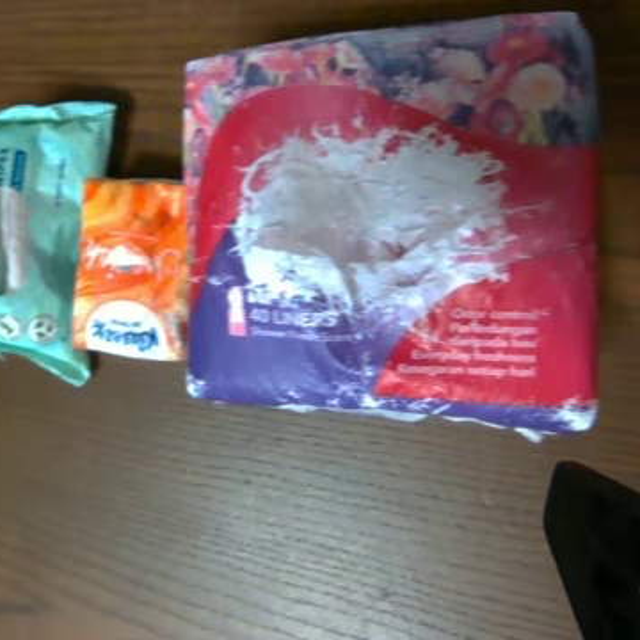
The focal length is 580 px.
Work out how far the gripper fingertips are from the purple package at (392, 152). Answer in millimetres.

124 millimetres

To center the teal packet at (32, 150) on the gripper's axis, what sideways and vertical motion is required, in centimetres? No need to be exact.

Left 9 centimetres, up 3 centimetres

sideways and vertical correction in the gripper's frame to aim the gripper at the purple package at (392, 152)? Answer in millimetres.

Right 46 millimetres, up 44 millimetres

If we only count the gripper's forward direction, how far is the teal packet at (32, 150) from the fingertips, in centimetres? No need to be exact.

18 centimetres

